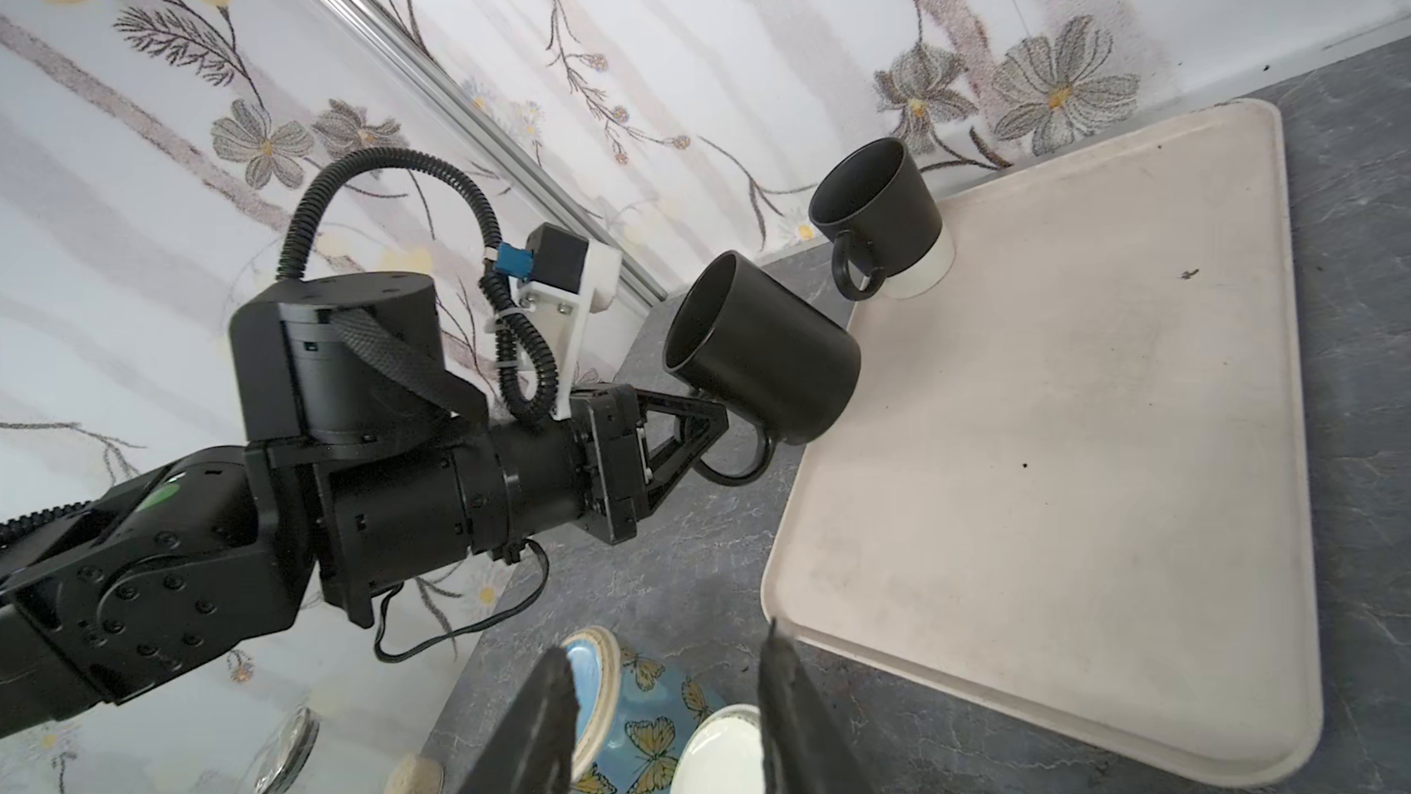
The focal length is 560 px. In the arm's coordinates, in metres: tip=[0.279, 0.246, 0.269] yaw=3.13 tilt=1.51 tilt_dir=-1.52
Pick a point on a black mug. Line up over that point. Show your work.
Black mug: pixel (771, 370)
Spot straight below the gripper: below the picture
Error right in the picture ≈ -0.010 m
Error up in the picture ≈ 0.213 m
Picture right, in the arm's axes = (cos(yaw), sin(yaw)) = (cos(3.13), sin(3.13)) = (-1.000, 0.012)
Picture up, in the arm's axes = (-sin(yaw), cos(yaw)) = (-0.012, -1.000)
Move = error right · picture right + error up · picture up = -0.010 · (-1.000, 0.012) + 0.213 · (-0.012, -1.000) = (0.007, -0.213) m
Goal = tip + move = (0.279, 0.246) + (0.007, -0.213) = (0.286, 0.033) m
Distance to move = √(0.007² + (-0.213)²) = 0.213 m
Already lined up (within 0.02 m)? 0.213 ≥ 0.02, so no
